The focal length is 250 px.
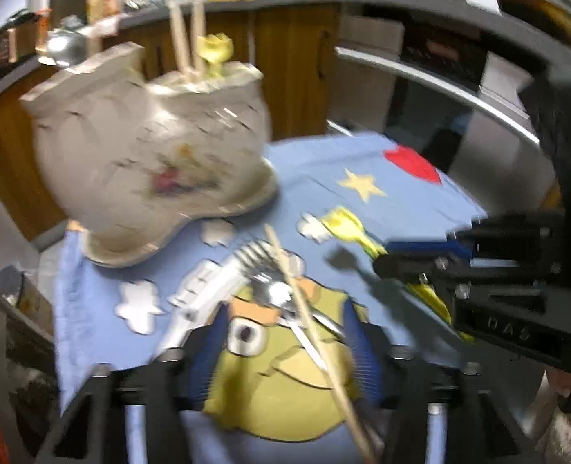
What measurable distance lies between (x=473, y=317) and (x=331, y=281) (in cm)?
10.9

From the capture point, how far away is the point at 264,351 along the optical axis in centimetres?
13.9

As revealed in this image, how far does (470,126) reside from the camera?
0.35 metres

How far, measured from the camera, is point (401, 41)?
0.38 metres

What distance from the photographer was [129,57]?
3.78 inches

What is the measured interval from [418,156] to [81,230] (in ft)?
1.39

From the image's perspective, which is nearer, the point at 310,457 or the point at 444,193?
the point at 310,457

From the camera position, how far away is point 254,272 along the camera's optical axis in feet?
0.59

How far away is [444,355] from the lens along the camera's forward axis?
133 mm

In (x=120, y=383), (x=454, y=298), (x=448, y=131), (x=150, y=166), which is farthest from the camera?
(x=448, y=131)

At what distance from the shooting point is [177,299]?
0.526 ft

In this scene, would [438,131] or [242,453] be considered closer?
[242,453]

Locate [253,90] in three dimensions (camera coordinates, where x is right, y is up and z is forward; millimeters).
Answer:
(-22, 96, 152)

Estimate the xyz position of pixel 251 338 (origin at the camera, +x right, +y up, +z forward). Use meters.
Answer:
(-0.021, -0.065, 0.145)

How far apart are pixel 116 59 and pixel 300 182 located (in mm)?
199

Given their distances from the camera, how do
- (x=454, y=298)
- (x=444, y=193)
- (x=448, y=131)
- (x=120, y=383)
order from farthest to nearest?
(x=448, y=131) → (x=444, y=193) → (x=454, y=298) → (x=120, y=383)

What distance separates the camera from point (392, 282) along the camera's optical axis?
177 millimetres

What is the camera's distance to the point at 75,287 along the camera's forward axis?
5.88 inches

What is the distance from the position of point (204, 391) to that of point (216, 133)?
14.0cm

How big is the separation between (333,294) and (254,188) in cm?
10.6

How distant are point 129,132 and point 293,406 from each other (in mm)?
179

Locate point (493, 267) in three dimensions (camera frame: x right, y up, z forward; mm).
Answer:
(94, -15, 84)

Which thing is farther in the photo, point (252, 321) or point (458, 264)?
point (252, 321)
